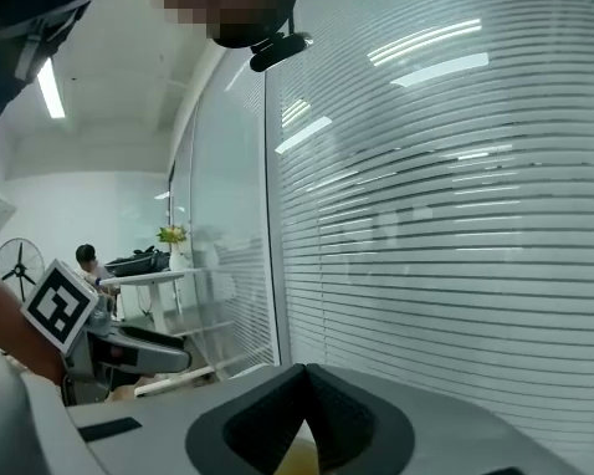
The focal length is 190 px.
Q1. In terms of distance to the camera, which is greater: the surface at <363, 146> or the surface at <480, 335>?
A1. The surface at <363, 146>, it's more distant.

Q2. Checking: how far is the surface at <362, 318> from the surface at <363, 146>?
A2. I'd say 0.345 metres.

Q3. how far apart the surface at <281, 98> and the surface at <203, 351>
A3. About 1.673 metres, straight-line.

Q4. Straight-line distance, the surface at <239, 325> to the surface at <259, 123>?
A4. 0.764 metres or so.

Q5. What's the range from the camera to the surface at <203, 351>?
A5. 1.270 metres or so.

